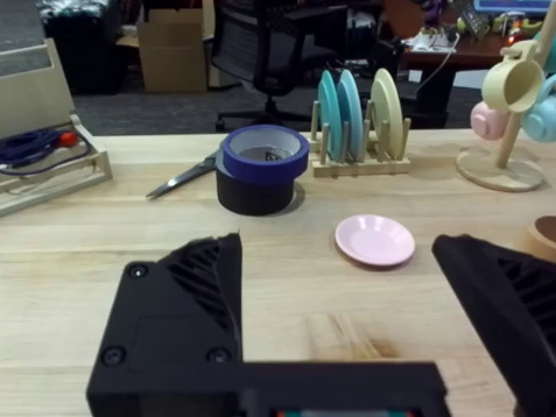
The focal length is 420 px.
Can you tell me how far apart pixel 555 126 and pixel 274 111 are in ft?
6.873

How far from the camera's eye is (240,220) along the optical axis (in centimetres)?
48.2

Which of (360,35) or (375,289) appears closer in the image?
(375,289)

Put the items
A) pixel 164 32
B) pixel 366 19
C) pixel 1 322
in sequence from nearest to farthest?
pixel 1 322 < pixel 366 19 < pixel 164 32

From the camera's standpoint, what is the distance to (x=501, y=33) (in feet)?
4.967

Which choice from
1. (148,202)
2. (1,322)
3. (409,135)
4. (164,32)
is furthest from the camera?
(164,32)

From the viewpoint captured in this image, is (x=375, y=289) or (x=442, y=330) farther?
(x=375, y=289)

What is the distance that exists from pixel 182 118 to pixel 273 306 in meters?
2.529

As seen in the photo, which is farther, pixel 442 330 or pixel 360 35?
pixel 360 35

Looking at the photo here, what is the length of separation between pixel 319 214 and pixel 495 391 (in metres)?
0.240

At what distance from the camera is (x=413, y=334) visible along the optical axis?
0.363m

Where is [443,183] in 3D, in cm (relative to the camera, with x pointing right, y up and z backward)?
(20.9, 3.2, -55.8)

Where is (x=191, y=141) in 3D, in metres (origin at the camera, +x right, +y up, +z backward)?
(-0.131, 0.102, -0.636)

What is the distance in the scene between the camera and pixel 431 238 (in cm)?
46.7

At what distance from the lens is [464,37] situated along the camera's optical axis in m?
1.478

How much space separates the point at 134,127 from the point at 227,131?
595 millimetres

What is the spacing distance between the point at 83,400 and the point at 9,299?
5.41 inches

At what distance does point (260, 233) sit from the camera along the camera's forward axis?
0.464 metres

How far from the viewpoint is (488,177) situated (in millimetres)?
559

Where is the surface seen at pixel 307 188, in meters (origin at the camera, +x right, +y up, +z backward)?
(0.036, 0.026, -0.541)

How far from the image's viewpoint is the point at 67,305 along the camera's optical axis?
0.369 metres

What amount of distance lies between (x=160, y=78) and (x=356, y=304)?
2.994 m

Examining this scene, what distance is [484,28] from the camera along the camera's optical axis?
1.459 m
